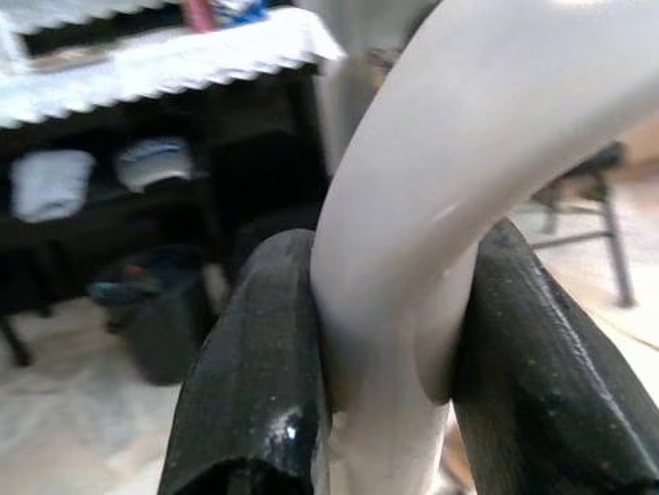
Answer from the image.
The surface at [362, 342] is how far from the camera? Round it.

~7 centimeters

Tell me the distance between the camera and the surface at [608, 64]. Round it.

~8 centimeters

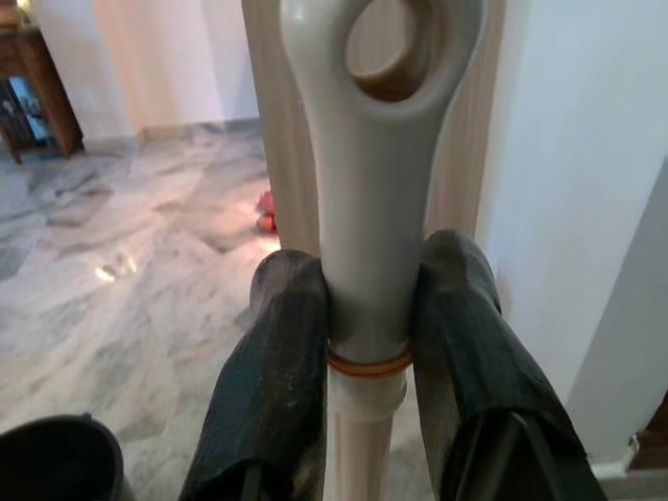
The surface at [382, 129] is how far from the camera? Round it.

~6 centimeters

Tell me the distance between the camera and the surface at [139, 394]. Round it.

~103 centimeters

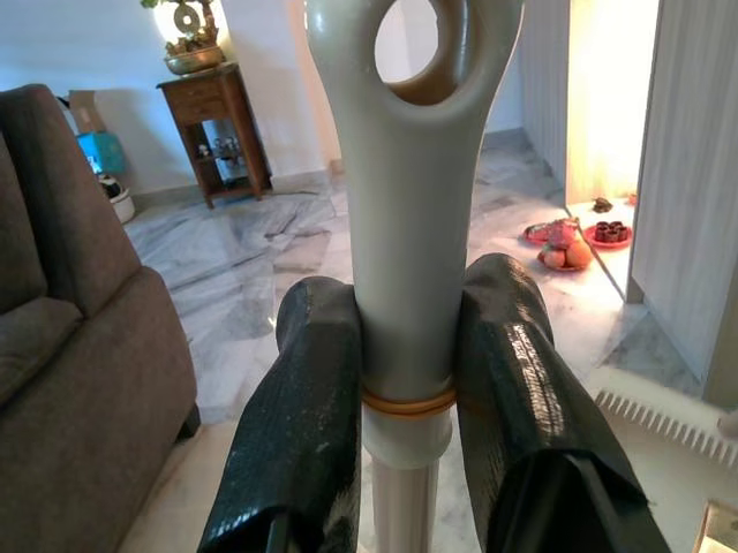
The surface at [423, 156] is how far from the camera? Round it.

~7 centimeters

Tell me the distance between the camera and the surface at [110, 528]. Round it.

~85 centimeters

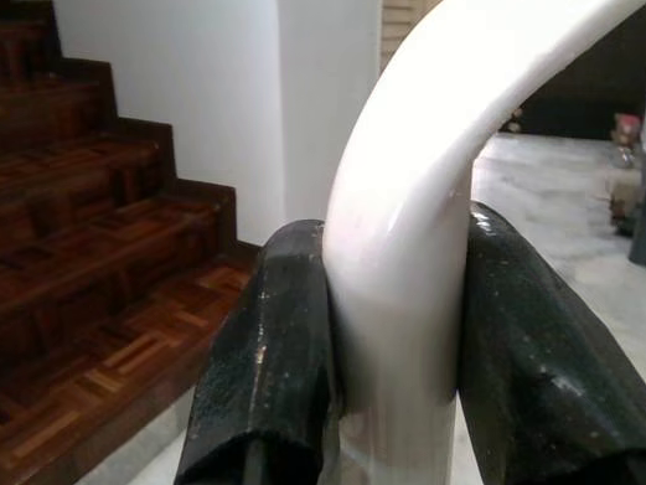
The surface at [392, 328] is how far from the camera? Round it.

~7 centimeters

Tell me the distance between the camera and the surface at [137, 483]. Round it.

~105 centimeters

